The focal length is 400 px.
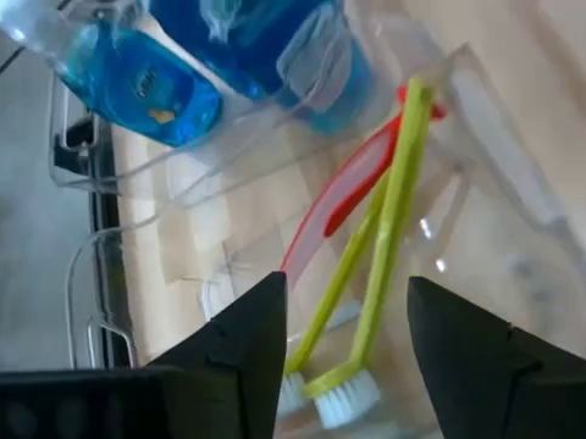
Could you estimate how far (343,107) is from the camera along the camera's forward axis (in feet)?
0.894

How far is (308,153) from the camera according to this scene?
0.314 metres

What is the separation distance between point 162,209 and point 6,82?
3.147m

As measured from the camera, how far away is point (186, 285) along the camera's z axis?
35.1cm

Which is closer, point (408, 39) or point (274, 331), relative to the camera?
point (274, 331)

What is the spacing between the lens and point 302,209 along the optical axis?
12.02 inches

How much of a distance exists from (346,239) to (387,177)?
0.244 ft

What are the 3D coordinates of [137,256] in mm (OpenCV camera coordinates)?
(-151, 36, 394)

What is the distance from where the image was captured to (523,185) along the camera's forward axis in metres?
0.225

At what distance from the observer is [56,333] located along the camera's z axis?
191.7cm

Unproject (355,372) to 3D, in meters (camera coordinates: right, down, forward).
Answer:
(0.035, 0.085, 0.217)

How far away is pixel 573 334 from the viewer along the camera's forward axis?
0.197 metres

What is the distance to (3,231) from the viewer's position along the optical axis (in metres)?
2.390

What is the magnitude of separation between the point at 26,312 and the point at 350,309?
2343 millimetres

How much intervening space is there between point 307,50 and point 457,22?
12.2cm

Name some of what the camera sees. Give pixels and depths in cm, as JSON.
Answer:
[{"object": "pink brush", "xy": [341, 194], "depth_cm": 22.0}, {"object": "yellow-green brush", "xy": [391, 209], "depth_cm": 19.9}]

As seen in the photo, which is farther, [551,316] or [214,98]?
[214,98]
